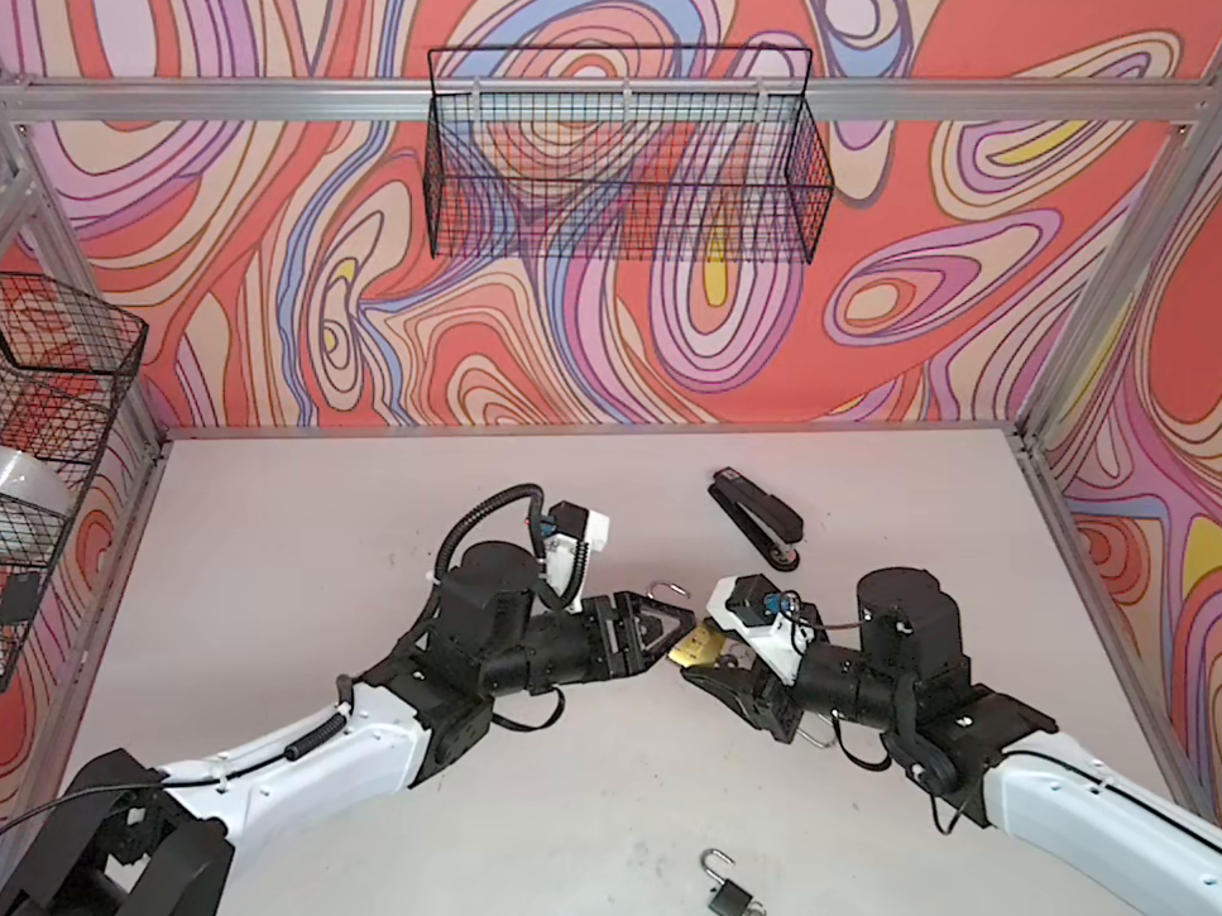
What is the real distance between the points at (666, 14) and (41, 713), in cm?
97.5
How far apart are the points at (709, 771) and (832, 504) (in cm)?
39.7
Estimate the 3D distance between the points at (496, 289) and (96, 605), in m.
0.611
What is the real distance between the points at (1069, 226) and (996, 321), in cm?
14.0
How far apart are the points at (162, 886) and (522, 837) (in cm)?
49.8
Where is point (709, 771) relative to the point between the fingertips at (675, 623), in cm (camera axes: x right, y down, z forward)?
5.3, 16.5, 13.9
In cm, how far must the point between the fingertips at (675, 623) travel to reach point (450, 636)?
22.5
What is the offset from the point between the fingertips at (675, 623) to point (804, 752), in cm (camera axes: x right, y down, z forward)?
15.2, 14.9, 15.4
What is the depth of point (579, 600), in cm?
72.9
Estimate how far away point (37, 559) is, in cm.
76.6
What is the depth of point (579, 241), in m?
1.095
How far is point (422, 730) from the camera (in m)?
0.604
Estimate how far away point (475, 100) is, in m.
0.904
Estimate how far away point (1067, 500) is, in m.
1.234
